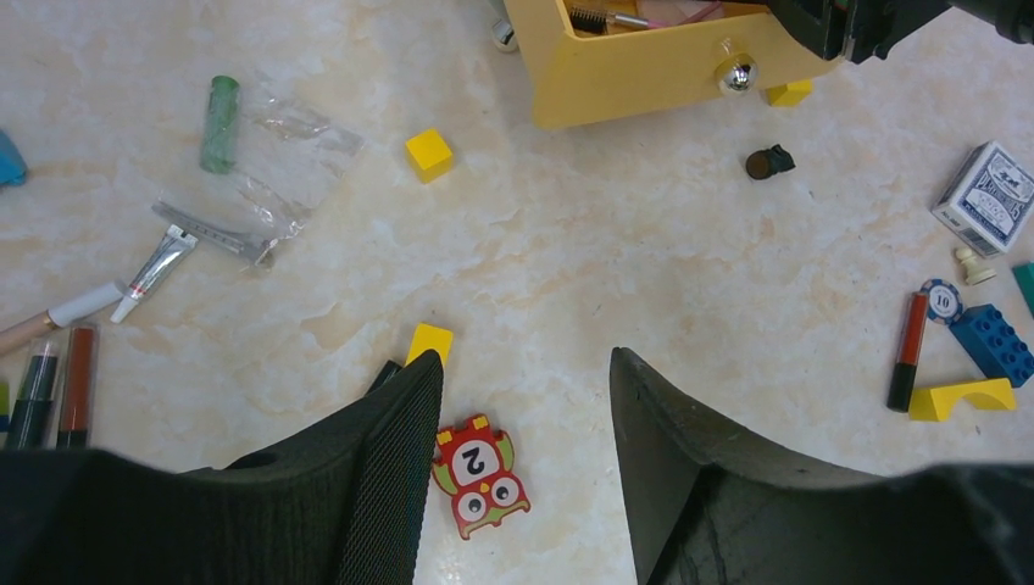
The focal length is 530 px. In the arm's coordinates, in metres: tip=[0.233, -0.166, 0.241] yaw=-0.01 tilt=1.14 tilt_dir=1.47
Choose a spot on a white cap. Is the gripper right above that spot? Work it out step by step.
White cap: pixel (88, 304)
Going straight down, the gripper lands at: (465, 403)
Error right in the image ≈ -0.239 m
Error up in the image ≈ 0.058 m
Image right, in the arm's axes = (cos(yaw), sin(yaw)) = (cos(-0.01), sin(-0.01)) = (1.000, -0.010)
Image up, in the arm's axes = (-sin(yaw), cos(yaw)) = (0.010, 1.000)
Move = error right · image right + error up · image up = -0.239 · (1.000, -0.010) + 0.058 · (0.010, 1.000) = (-0.238, 0.060) m
Goal = tip + move = (0.233, -0.166) + (-0.238, 0.060) = (-0.005, -0.106) m
Length of the move = √((-0.238)² + 0.060²) = 0.245 m
Lined up (within 0.02 m)? 0.245 ≥ 0.02, so no
